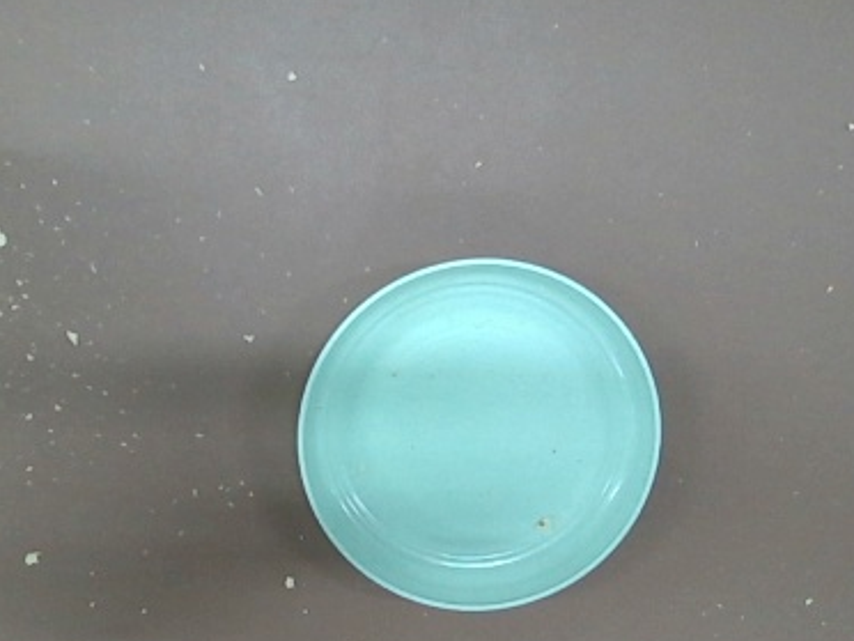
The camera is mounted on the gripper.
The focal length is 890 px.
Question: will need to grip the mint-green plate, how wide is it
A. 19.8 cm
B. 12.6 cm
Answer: A

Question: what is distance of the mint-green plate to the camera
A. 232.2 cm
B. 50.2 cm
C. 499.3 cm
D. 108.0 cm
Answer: B

